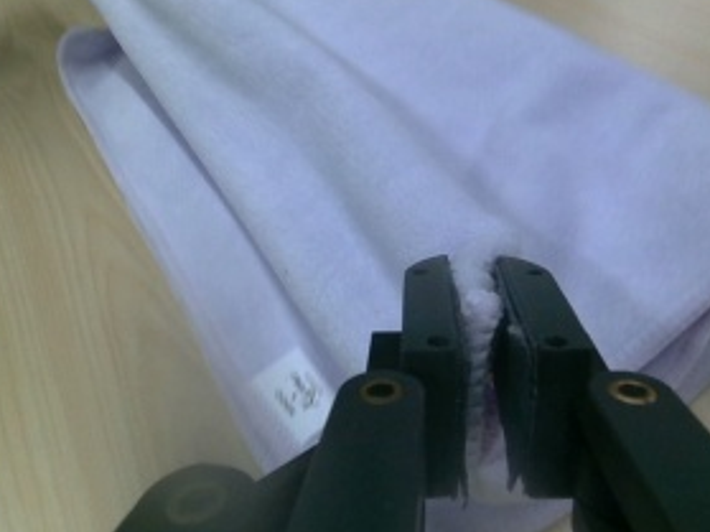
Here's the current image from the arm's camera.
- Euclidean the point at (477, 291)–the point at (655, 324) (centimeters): 6
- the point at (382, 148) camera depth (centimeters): 17
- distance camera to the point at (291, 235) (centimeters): 18
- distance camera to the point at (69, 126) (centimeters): 33
